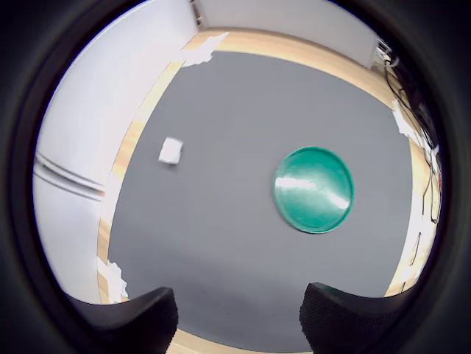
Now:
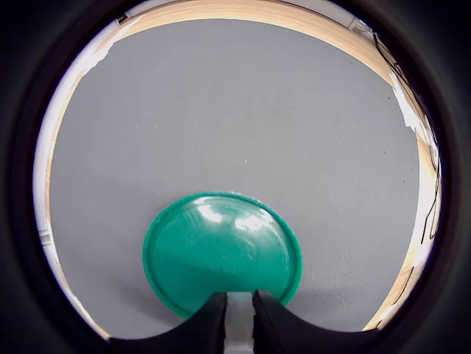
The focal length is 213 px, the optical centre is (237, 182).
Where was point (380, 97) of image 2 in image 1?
[384, 116]
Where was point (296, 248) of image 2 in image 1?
[351, 176]
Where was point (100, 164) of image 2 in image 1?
[241, 128]
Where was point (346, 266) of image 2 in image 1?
[374, 198]
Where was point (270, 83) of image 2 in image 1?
[333, 107]
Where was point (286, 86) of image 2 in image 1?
[339, 109]
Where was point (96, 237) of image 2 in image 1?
[227, 173]
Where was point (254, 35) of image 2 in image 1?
[322, 79]
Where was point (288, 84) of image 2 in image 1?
[340, 108]
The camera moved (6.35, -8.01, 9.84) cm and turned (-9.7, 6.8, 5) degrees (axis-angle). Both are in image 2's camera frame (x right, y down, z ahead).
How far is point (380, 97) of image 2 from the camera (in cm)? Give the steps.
Same point in image 1: (384, 116)
Lens distortion: too large to triangulate
Depth ≈ 10.7 cm
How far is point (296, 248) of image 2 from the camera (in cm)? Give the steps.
Same point in image 1: (351, 176)
Lens distortion: too large to triangulate
Depth ≈ 9.5 cm
